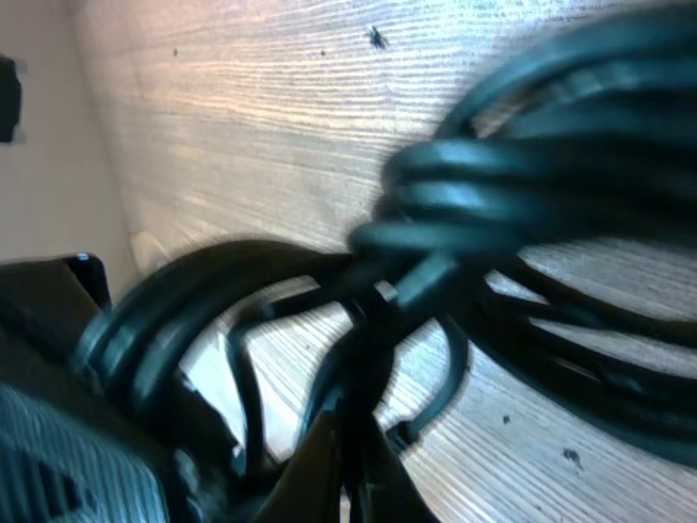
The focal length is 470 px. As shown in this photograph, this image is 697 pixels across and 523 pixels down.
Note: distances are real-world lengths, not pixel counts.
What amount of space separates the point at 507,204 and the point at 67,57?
0.727m

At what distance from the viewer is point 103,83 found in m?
0.580

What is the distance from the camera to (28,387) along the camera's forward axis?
2.88 inches

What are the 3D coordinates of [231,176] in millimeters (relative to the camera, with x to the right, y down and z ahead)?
(-88, -64, 356)

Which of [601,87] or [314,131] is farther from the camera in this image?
[314,131]

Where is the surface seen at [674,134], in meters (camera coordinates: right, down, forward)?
(0.077, -0.030, 0.110)

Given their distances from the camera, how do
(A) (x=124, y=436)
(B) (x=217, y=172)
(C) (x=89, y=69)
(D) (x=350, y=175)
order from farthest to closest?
(C) (x=89, y=69), (B) (x=217, y=172), (D) (x=350, y=175), (A) (x=124, y=436)

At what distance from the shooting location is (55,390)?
74 millimetres

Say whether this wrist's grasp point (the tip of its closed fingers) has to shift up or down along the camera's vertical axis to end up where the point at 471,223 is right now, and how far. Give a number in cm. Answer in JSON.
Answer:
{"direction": "up", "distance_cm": 4.3}

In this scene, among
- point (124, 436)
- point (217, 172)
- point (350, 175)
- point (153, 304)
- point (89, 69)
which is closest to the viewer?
point (124, 436)

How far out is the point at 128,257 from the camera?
764 mm

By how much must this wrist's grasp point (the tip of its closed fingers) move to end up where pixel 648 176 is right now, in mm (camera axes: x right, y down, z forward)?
(72, -55, 17)

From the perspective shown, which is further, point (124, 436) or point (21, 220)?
point (21, 220)

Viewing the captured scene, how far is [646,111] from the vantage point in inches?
4.49

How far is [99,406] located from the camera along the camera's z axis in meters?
0.073

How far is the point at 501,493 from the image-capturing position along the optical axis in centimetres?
22.3

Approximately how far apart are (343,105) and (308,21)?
45mm

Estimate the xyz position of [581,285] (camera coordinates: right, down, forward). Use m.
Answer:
(0.077, 0.008, 0.156)

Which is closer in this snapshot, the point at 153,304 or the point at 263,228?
the point at 153,304

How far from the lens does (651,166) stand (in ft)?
0.367

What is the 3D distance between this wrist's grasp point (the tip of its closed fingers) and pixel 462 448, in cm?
16.2

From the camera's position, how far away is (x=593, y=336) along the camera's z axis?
15.6 cm

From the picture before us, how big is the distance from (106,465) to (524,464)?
0.610ft

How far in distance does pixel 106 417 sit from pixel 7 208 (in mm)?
719

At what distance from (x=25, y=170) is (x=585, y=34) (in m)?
0.725

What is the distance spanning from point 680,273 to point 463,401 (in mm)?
118

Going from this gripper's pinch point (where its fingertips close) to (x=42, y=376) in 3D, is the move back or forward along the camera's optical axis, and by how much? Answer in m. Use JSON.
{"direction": "back", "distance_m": 0.019}
